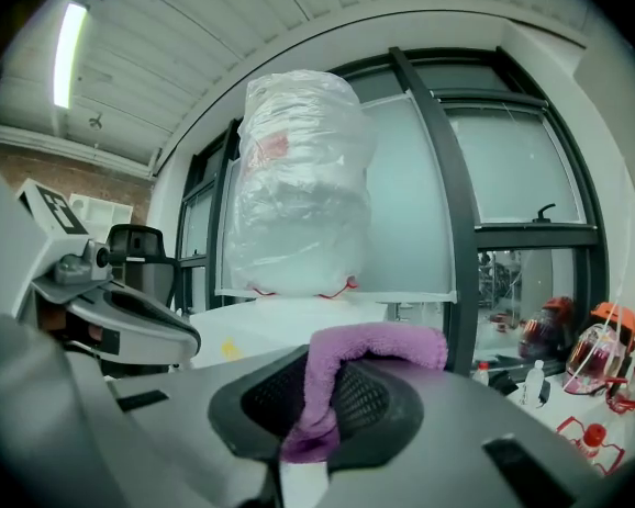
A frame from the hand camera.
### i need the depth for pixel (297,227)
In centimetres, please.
approximately 20.8 centimetres

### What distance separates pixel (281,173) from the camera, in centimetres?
approximately 21.3 centimetres

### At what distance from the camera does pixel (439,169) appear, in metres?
approximately 0.615 metres

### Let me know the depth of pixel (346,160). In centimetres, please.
approximately 22.4 centimetres

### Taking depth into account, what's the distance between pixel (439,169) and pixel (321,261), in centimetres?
approximately 79.1 centimetres

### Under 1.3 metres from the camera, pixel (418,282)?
yes

